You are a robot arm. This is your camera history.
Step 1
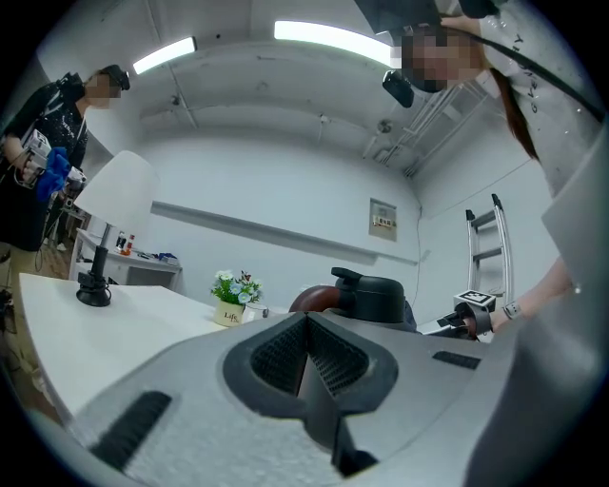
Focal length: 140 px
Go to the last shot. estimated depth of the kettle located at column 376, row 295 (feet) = 0.5
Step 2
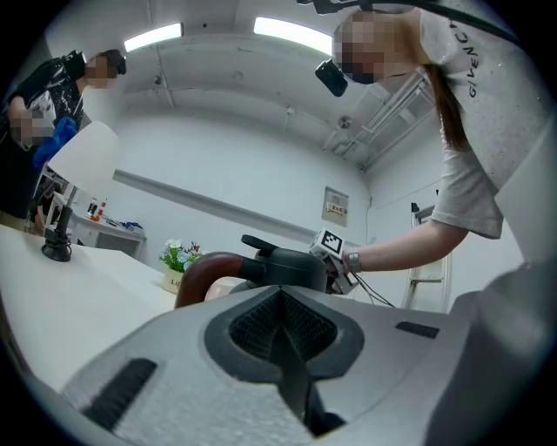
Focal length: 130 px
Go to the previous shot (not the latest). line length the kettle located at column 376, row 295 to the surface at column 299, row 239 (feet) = 5.4
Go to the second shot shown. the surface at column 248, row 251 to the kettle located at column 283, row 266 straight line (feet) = 5.2
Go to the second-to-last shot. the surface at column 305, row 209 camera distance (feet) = 5.7
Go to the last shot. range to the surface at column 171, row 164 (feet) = 4.9
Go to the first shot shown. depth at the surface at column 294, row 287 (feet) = 5.4
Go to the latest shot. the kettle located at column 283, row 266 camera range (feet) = 0.4
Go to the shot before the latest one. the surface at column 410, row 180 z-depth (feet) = 7.3
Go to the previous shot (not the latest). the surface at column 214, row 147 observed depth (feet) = 5.9
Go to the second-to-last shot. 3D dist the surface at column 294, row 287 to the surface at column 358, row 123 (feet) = 8.2
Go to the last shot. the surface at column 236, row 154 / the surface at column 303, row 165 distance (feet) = 3.4
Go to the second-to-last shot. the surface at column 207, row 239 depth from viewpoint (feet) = 5.3
